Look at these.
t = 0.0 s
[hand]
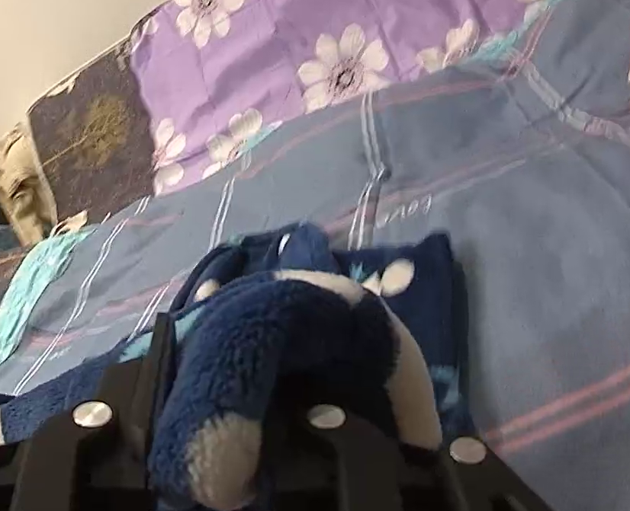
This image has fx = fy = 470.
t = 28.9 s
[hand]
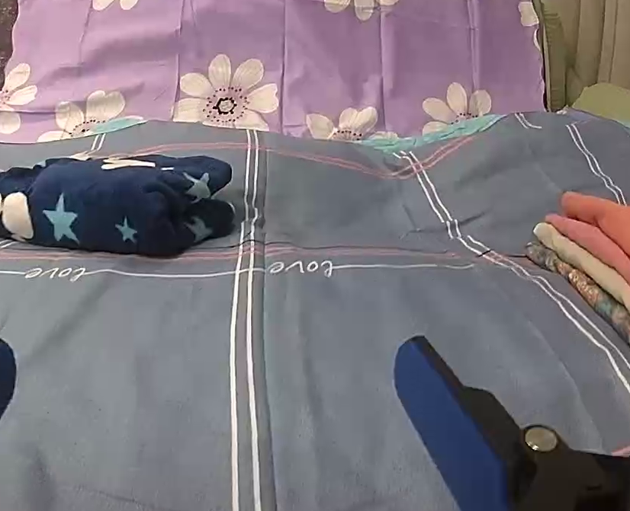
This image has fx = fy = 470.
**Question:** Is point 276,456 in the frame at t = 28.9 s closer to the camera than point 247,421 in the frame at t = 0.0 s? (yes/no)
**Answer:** no

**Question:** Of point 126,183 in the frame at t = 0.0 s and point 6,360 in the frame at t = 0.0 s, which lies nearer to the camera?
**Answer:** point 6,360 in the frame at t = 0.0 s

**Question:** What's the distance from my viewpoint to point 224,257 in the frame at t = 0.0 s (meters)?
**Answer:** approx. 0.543m

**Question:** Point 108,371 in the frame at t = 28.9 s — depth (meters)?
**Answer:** approx. 0.297m

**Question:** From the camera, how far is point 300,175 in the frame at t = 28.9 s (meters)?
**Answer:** approx. 0.722m

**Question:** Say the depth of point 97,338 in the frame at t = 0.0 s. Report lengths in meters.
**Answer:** approx. 0.655m

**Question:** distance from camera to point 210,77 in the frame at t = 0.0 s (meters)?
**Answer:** approx. 1.192m

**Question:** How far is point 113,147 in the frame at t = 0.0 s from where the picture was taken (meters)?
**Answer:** approx. 1.348m

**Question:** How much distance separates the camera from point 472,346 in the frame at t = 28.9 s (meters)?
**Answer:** approx. 0.347m

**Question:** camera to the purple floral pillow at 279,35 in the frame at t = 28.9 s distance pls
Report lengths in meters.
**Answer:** approx. 1.025m

